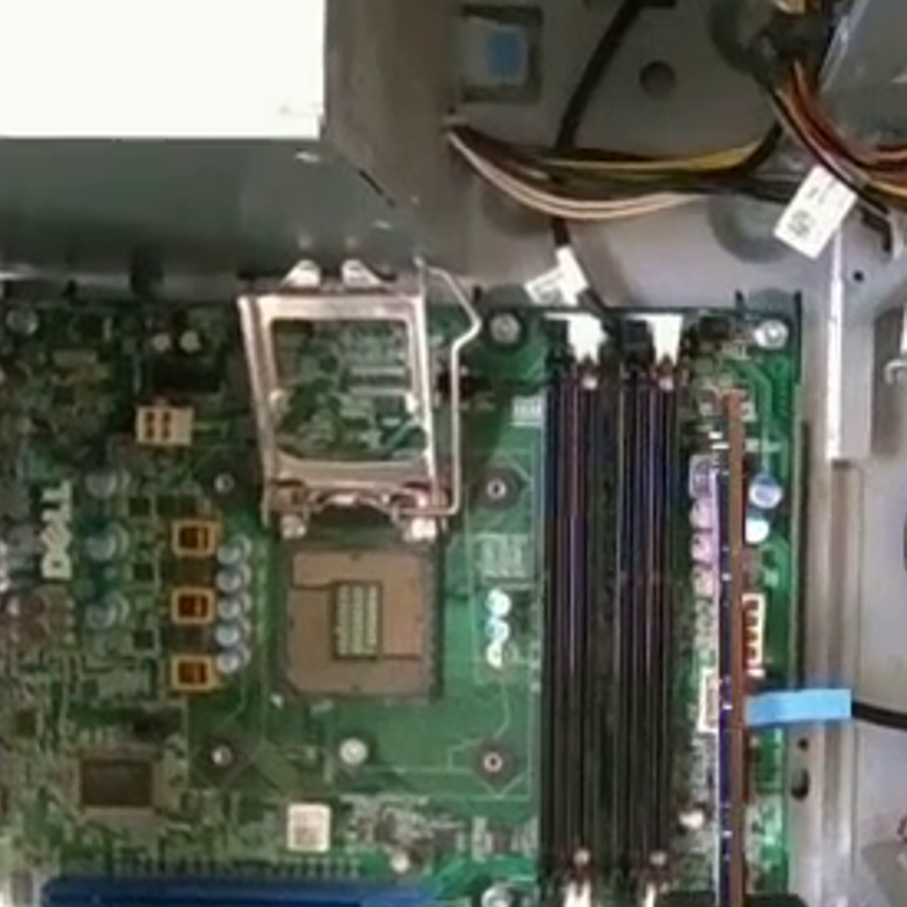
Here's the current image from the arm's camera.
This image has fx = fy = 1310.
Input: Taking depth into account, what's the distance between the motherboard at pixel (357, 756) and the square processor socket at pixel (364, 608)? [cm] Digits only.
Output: 4
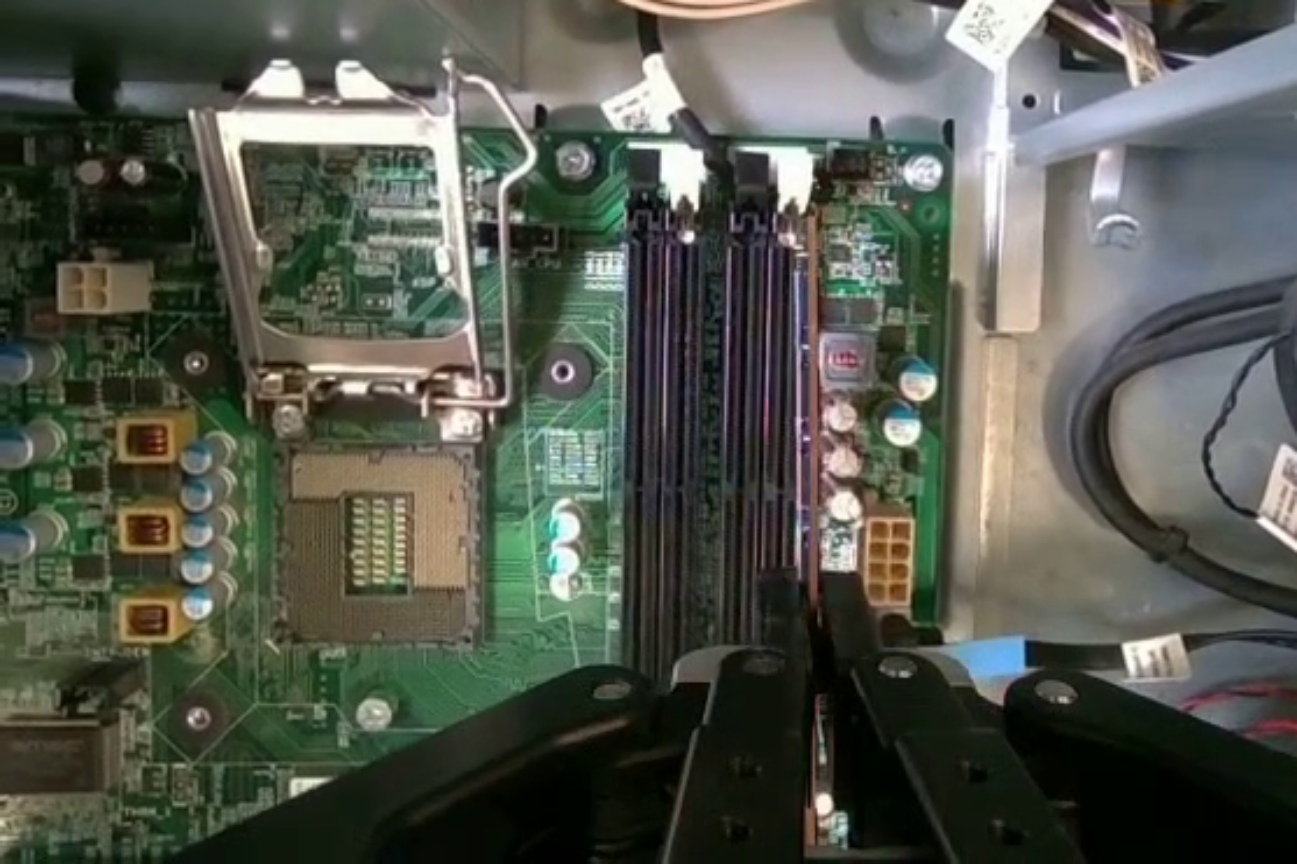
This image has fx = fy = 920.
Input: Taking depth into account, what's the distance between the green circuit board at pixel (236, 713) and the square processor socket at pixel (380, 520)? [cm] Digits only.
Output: 5
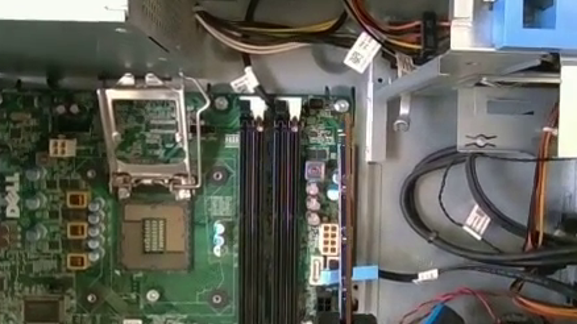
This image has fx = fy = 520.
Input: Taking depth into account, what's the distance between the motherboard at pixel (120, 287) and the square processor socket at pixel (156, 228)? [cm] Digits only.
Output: 4
